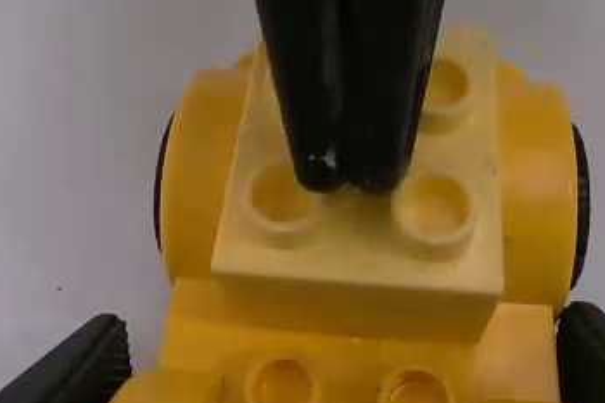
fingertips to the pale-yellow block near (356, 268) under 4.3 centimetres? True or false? true
